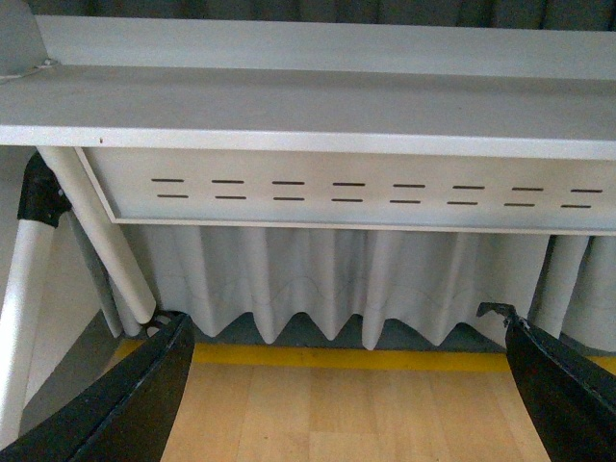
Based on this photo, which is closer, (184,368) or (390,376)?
(184,368)

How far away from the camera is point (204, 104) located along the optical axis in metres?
0.442

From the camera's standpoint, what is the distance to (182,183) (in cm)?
53.4

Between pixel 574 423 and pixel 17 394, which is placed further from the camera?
pixel 17 394

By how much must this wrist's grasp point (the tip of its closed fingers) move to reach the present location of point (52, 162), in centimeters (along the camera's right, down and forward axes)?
(-32.9, -11.5, 37.6)

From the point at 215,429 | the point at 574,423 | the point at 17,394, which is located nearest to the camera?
the point at 574,423

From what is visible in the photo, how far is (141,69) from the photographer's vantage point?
1.806 ft

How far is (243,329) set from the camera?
83.8 centimetres

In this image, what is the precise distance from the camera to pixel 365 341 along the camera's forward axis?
2.635ft

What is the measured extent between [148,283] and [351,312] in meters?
0.414

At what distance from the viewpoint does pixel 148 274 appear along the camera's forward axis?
2.439ft

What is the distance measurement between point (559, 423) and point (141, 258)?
0.748 m

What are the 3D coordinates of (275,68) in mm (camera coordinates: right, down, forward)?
(-46, -241, 549)

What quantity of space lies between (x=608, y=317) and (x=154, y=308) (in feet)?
2.735

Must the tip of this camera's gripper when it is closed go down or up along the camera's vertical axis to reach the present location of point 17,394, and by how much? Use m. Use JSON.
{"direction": "down", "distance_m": 0.168}

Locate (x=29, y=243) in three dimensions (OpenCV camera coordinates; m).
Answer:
(-0.378, 0.009, 0.516)

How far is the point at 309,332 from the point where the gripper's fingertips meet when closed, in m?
0.763

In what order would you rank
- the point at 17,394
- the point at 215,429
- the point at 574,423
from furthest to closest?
the point at 215,429
the point at 17,394
the point at 574,423

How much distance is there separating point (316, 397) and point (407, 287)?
28.4cm

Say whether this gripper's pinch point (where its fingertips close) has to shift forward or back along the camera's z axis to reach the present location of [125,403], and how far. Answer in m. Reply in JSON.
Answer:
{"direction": "back", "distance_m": 0.032}

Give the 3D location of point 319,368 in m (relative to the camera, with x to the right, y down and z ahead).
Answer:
(0.024, 0.273, 0.797)

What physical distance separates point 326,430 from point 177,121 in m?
0.570

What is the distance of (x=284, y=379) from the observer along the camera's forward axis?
2.523 feet

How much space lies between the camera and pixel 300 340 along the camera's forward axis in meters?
0.842

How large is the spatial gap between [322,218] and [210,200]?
0.169m

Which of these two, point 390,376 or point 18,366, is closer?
point 18,366

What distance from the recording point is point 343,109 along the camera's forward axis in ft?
1.462
